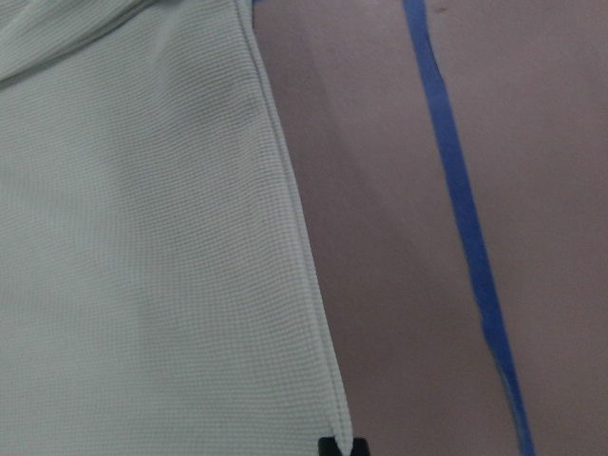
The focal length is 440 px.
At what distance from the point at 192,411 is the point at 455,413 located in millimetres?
121

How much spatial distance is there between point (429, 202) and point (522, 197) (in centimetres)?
4.0

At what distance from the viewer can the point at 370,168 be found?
21.0cm

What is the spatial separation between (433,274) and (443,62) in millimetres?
99

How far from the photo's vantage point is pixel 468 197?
0.20 meters

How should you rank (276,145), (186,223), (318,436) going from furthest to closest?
(186,223) → (276,145) → (318,436)

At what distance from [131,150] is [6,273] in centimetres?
9.7

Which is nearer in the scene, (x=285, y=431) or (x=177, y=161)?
(x=285, y=431)

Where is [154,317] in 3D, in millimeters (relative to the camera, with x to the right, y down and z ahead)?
(-72, 44, 211)

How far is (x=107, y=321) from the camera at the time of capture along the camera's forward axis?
0.22m

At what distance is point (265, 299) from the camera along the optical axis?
19.0 cm

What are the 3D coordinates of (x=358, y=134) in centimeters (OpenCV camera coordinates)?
(2.6, -4.4, 21.1)

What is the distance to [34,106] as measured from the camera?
236mm

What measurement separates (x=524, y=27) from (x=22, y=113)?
25.8 centimetres

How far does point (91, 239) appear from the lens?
222mm

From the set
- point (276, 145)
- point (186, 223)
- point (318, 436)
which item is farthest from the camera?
point (186, 223)

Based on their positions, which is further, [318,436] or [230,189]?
[230,189]

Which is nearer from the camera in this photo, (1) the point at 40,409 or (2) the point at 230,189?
(2) the point at 230,189

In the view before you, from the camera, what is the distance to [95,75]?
22.9cm

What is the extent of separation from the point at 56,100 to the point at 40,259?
0.09m

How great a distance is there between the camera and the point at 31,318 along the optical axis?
0.23m

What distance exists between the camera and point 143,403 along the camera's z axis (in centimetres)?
21.3

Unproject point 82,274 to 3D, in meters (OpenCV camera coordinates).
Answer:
(-0.113, 0.024, 0.223)
